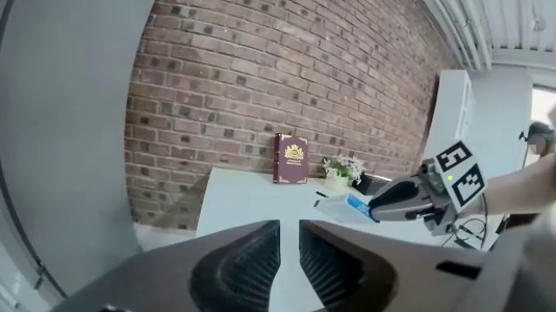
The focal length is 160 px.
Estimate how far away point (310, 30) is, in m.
0.666
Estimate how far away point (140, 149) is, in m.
0.530
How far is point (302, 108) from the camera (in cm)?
74.9
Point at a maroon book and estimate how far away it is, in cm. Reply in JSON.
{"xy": [291, 150], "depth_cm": 70.0}
